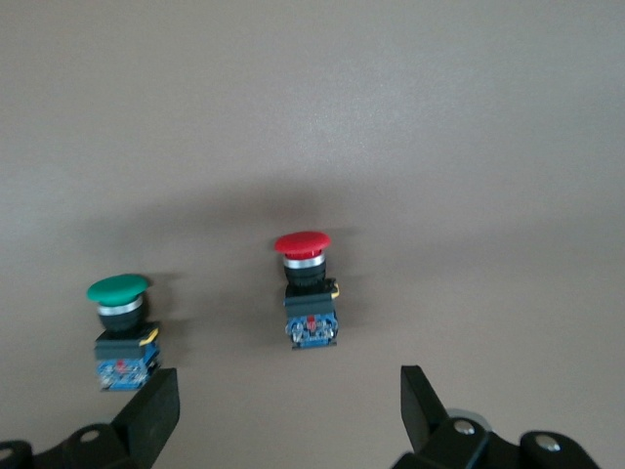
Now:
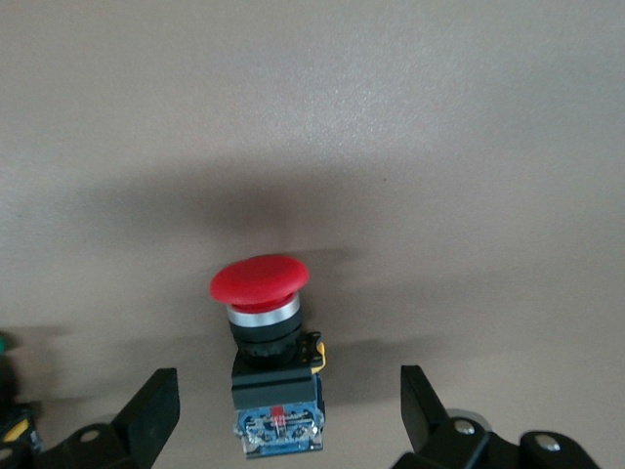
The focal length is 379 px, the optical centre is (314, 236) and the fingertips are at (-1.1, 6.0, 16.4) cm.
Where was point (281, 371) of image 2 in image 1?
[313, 295]
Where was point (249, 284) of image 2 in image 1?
[296, 244]
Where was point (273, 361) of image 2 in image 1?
[309, 289]
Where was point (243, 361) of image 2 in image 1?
[291, 288]
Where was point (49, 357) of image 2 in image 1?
[169, 292]
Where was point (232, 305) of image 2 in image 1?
[285, 254]
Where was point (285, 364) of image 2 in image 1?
[316, 291]
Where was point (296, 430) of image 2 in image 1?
[321, 331]
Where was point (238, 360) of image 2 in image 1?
[288, 288]
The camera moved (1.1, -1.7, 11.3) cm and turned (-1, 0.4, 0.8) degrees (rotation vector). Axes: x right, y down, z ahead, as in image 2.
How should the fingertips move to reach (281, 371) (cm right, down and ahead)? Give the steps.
In image 1: (313, 295)
Lens distortion: small
Corrected for the turn = (313, 295) rotated by (1, -0.4, -0.8) degrees = (311, 288)
Parallax in y = 288 - 371 = -83 px
Pixels from centre = 288 - 236 = 52 px
Depth = (focal length * move down - pixels from centre * move ahead) / parallax = (379 * (-1.7) - 52 * 11.3) / (-83) = (-644.3 - 587.6) / (-83) = -1231.9 / (-83) = 14.8 cm
Right of the camera = (x - centre x) * depth / focal length = (281 - 314) * 14.8 / 379 = -1.3 cm
Down from the camera = (y - centre y) * depth / focal length = (371 - 236) * 14.8 / 379 = 5.3 cm
From the fingertips = (right, down, depth) - fingertips = (-1.3, 5.3, 14.8) - (-1.1, 6.0, 16.4) = (-0.2, -0.7, -1.6) cm
If I closed now, would that point be between the fingertips? yes
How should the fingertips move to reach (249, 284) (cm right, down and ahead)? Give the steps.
In image 1: (296, 244)
Lens distortion: small
Corrected for the turn = (296, 244) rotated by (1, -0.4, -0.8) degrees = (293, 238)
Parallax in y = 238 - 284 = -46 px
Pixels from centre = 238 - 236 = 2 px
Depth = (focal length * move down - pixels from centre * move ahead) / parallax = (379 * (-1.7) - 2 * 11.3) / (-46) = (-644.3 - 22.6) / (-46) = -666.9 / (-46) = 14.5 cm
Right of the camera = (x - centre x) * depth / focal length = (249 - 314) * 14.5 / 379 = -2.5 cm
Down from the camera = (y - centre y) * depth / focal length = (284 - 236) * 14.5 / 379 = 1.8 cm
From the fingertips = (right, down, depth) - fingertips = (-2.5, 1.8, 14.5) - (-1.1, 6.0, 16.4) = (-1.4, -4.2, -1.9) cm
If I closed now, would that point be between the fingertips? no
